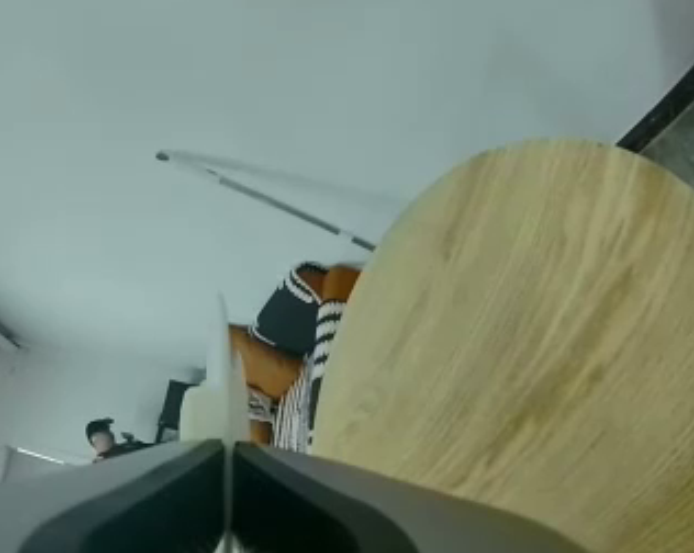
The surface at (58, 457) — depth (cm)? Roughly 195.5 centimeters.
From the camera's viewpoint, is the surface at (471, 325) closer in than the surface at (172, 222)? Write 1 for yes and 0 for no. 1
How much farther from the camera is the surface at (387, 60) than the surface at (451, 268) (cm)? Roughly 20.6 centimeters.
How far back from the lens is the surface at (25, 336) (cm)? Roughly 212.8 centimeters.
